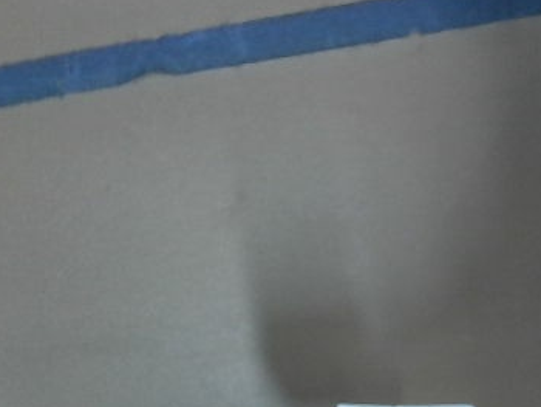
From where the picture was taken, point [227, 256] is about 0.190m away.
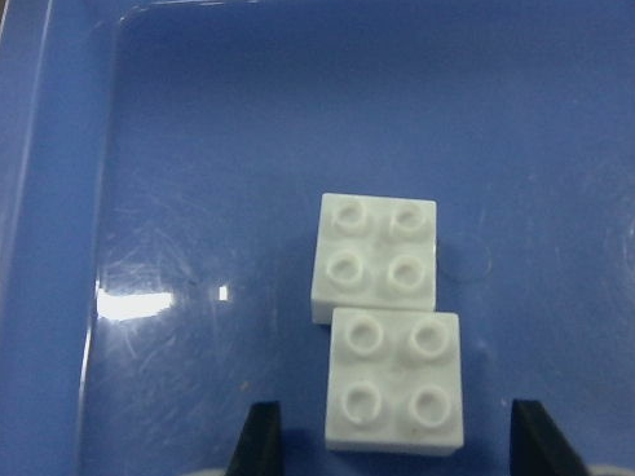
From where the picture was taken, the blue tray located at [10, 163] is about 0.164m away.
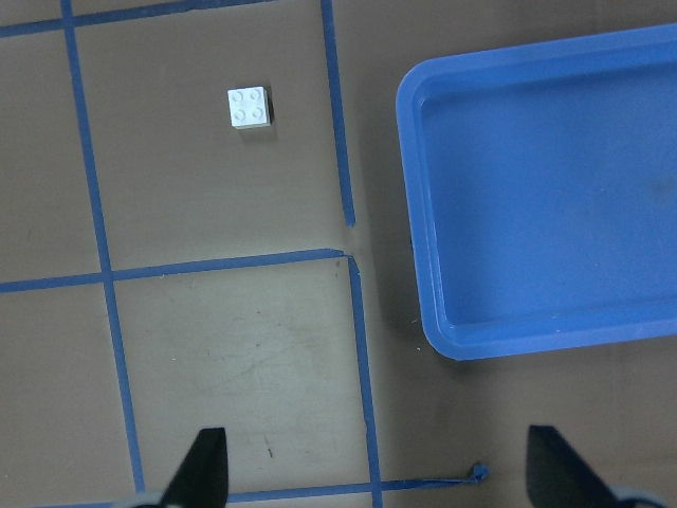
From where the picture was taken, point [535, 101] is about 0.447m away.
